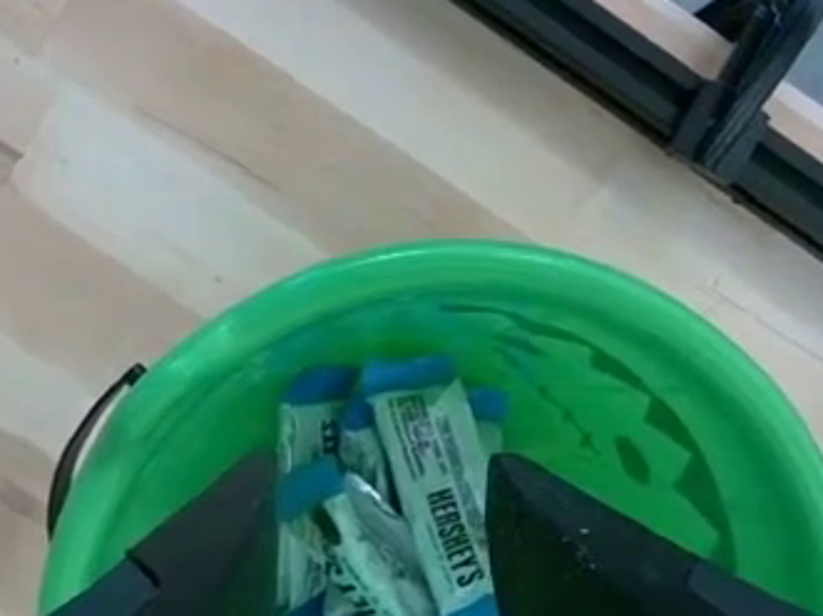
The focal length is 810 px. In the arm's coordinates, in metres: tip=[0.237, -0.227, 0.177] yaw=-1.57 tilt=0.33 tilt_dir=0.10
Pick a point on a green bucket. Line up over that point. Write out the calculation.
Green bucket: pixel (647, 413)
Going straight down, the gripper lands at: (375, 405)
Offset right in the image ≈ 0.064 m
Offset up in the image ≈ 0.004 m
Image right, in the arm's axes = (cos(yaw), sin(yaw)) = (cos(-1.57), sin(-1.57)) = (0.001, -1.000)
Image up, in the arm's axes = (-sin(yaw), cos(yaw)) = (1.000, 0.001)
Move = offset right × image right + offset up × image up = 0.064 × (0.001, -1.000) + 0.004 × (1.000, 0.001) = (0.004, -0.064) m
Target = tip + move = (0.237, -0.227) + (0.004, -0.064) = (0.241, -0.291) m
Length of the move = √(0.004² + (-0.064)²) = 0.064 m
Lined up before the move (within 0.02 m)? 0.064 ≥ 0.02, so no
